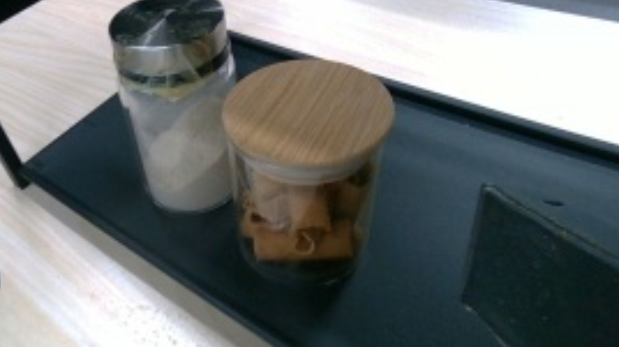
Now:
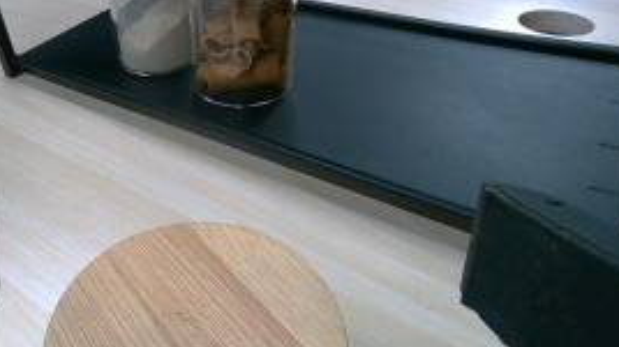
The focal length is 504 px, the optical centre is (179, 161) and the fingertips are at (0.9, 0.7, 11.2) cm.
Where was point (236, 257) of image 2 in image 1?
out of view
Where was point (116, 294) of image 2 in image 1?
out of view
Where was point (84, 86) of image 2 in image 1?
[104, 224]
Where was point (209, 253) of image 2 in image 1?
out of view
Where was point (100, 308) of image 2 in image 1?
out of view
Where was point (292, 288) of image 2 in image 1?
out of view
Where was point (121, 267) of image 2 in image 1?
out of view
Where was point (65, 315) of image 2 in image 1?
out of view
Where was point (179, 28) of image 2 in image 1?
[217, 166]
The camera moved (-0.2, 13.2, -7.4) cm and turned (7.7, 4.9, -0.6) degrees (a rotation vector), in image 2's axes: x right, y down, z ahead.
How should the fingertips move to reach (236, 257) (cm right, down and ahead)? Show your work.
In image 1: out of view, so can't triangulate
Estimated depth ≈ 12.9 cm
Right of the camera = (x − centre x) × depth / focal length = (236 − 179) × 12.9 / 504 = 1.5 cm
Down from the camera = (y − centre y) × depth / focal length = (257 − 161) × 12.9 / 504 = 2.5 cm
Offset = (right, down, depth) − fingertips = (1.5, 2.5, 12.9) − (0.9, 0.7, 11.2) = (0.6, 1.8, 1.7) cm
If I closed now, would that point be between the fingertips? no
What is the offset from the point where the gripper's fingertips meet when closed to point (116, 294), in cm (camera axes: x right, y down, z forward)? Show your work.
In image 1: out of view, so can't triangulate
Estimated depth ≈ 12.3 cm
Right of the camera = (x − centre x) × depth / focal length = (116 − 179) × 12.3 / 504 = -1.5 cm
Down from the camera = (y − centre y) × depth / focal length = (294 − 161) × 12.3 / 504 = 3.2 cm
Offset = (right, down, depth) − fingertips = (-1.5, 3.2, 12.3) − (0.9, 0.7, 11.2) = (-2.4, 2.5, 1.1) cm
If I closed now, would that point be between the fingertips? no
